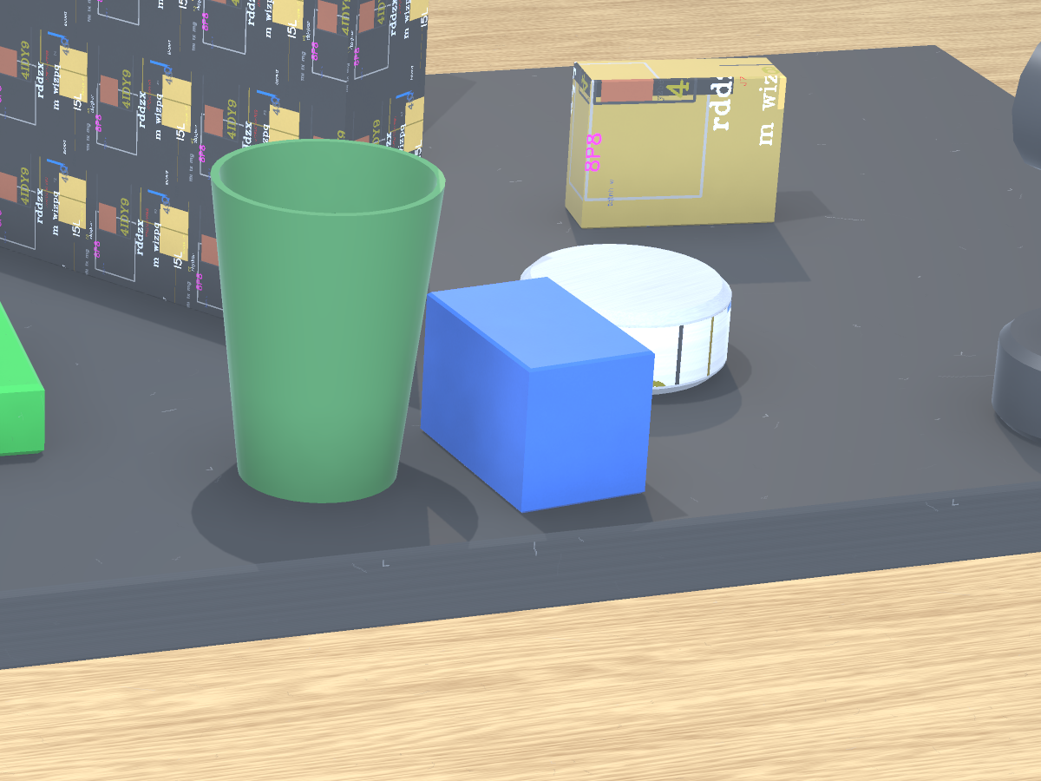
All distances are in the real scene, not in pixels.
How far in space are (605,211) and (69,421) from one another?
0.322m

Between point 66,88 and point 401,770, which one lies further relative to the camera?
point 401,770

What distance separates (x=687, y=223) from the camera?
160.1cm

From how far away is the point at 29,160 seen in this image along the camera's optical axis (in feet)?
4.932

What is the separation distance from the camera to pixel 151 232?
1.474m

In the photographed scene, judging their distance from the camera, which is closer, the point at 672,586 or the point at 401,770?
the point at 672,586

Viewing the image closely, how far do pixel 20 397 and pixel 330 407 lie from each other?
120mm

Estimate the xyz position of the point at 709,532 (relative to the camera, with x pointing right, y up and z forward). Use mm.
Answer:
(69, -52, 1313)

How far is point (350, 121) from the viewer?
4.596 feet

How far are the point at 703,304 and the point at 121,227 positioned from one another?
9.78 inches

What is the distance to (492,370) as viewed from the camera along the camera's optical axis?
1.309m

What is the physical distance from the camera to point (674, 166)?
1.589 metres

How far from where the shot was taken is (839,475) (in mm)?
1353

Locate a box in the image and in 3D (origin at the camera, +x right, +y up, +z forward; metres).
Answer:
(674,142), at (0.068, 0.109, 1.585)

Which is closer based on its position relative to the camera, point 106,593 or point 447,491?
point 106,593

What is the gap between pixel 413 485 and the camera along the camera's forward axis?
1.323 meters

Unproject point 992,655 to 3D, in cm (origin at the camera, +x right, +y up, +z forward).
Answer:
(37.8, -21.2, 288.1)

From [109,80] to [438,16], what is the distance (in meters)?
3.006
